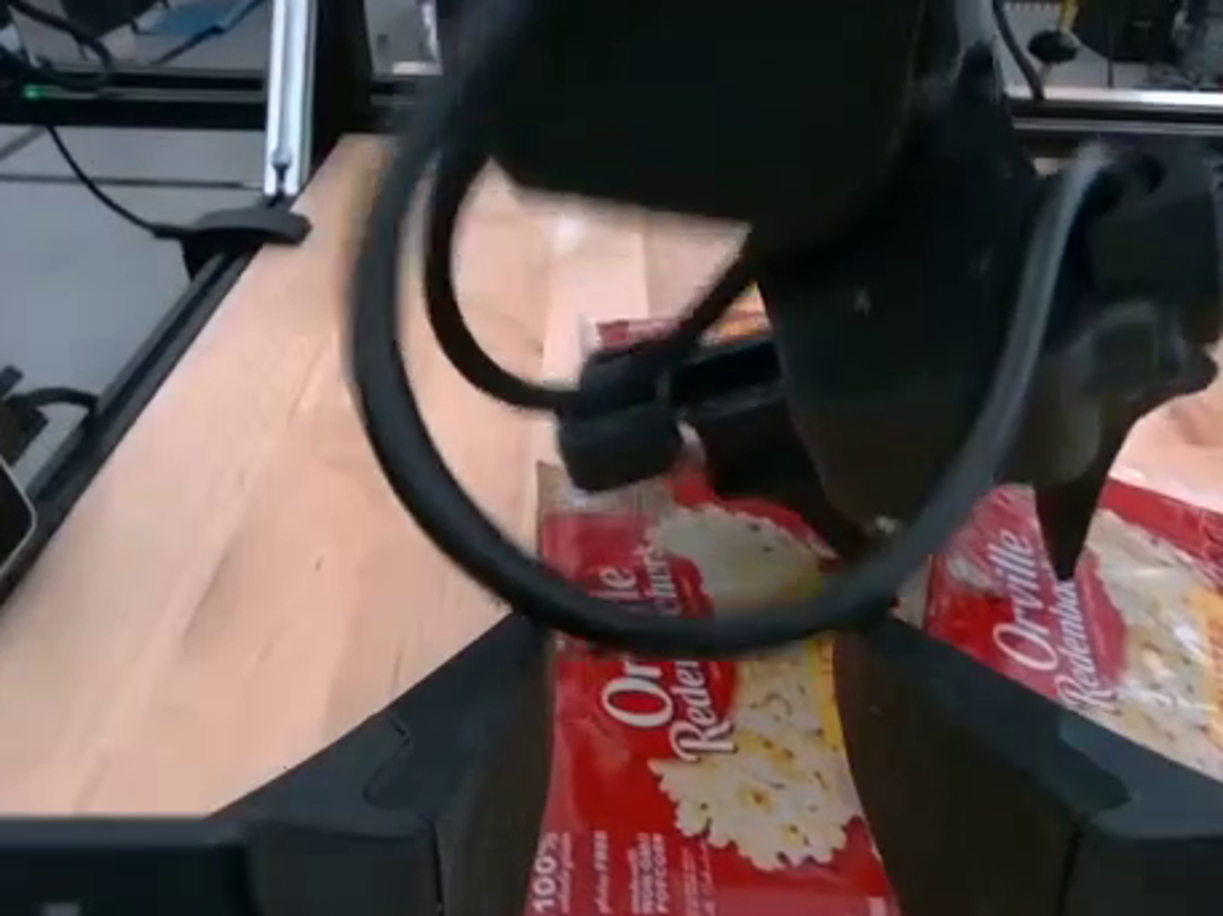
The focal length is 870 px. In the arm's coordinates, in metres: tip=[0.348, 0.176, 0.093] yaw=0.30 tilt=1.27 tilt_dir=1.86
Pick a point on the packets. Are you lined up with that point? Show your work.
Packets: pixel (707, 708)
Spot straight below the gripper: below the picture
Offset right in the picture ≈ 0.013 m
Offset up in the picture ≈ 0.063 m
Picture right, in the arm's axes = (cos(yaw), sin(yaw)) = (cos(0.30), sin(0.30)) = (0.955, 0.296)
Picture up, in the arm's axes = (-sin(yaw), cos(yaw)) = (-0.296, 0.955)
Move = offset right * picture right + offset up * picture up = 0.013 * (0.955, 0.296) + 0.063 * (-0.296, 0.955) = (-0.006, 0.064) m
New position = tip + move = (0.348, 0.176) + (-0.006, 0.064) = (0.342, 0.240) m
Distance to move = sqrt((-0.006)^2 + 0.064^2) = 0.064 m
Lined up (within 0.02 m)? 0.064 >= 0.02, so no
